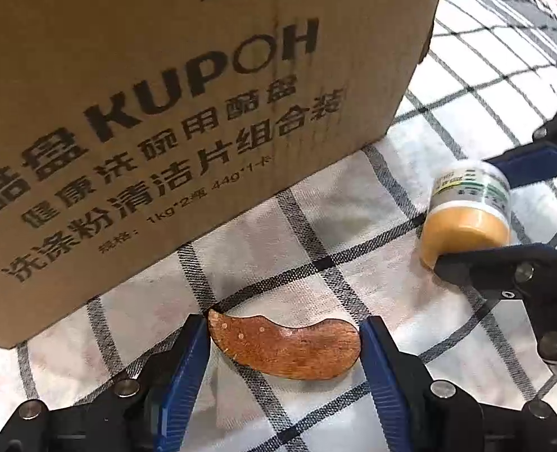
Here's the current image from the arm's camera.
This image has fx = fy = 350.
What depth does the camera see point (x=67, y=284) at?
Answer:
~11.8cm
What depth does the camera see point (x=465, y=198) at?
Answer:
~12.3cm
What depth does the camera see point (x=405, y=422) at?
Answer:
~6.6cm
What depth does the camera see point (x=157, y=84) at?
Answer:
~7.5cm
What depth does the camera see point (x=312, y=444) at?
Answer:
~11.9cm
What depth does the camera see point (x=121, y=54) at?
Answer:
~6.2cm
